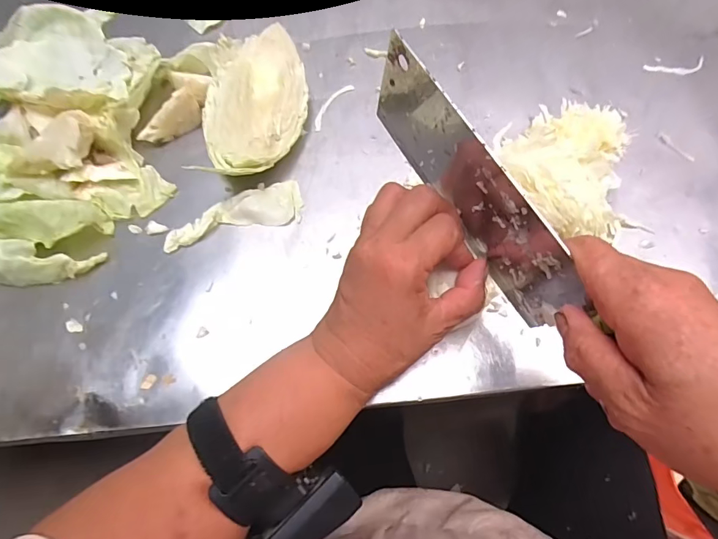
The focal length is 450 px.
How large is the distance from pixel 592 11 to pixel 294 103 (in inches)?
12.69

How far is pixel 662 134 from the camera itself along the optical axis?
1.262ft

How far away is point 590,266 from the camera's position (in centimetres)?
19.8

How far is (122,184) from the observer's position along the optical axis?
0.38 m

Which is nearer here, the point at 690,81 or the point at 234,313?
the point at 234,313

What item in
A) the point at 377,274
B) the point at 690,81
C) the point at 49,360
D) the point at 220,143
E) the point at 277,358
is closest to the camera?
the point at 377,274

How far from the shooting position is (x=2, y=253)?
331 mm

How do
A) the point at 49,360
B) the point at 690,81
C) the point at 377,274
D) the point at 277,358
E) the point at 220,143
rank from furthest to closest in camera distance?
1. the point at 690,81
2. the point at 220,143
3. the point at 49,360
4. the point at 277,358
5. the point at 377,274

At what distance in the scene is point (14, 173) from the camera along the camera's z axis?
0.35 meters

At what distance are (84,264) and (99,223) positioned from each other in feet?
0.11

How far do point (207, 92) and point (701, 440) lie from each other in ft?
1.38

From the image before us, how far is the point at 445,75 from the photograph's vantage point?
428 mm

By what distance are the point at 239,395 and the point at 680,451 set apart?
214 millimetres

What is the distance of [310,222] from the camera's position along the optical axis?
0.36 metres

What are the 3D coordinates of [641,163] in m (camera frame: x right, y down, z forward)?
(0.239, -0.089, 0.376)

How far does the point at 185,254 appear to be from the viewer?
13.80 inches

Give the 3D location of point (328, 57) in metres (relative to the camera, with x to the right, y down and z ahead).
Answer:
(-0.031, -0.213, 0.448)

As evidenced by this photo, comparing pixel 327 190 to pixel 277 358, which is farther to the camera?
pixel 327 190

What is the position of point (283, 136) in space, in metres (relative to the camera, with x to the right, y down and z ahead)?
(-0.062, -0.109, 0.368)

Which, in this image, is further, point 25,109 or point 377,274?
point 25,109

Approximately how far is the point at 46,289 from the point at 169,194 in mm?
117

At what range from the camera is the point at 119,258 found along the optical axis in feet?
1.16

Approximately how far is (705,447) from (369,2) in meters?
0.48
